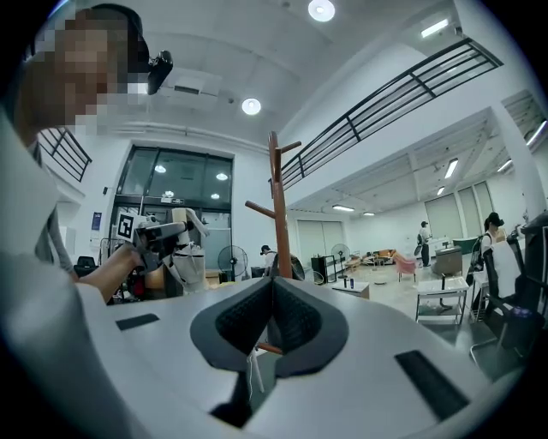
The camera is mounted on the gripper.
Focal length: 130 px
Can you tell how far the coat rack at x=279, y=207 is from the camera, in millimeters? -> 336 mm
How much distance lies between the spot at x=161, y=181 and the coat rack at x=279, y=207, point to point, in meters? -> 4.353 m
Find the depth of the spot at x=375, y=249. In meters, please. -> 5.757 m
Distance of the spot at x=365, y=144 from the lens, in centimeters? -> 165.2 cm
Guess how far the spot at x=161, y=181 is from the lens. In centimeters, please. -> 297.6 cm
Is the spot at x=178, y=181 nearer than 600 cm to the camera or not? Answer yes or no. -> yes
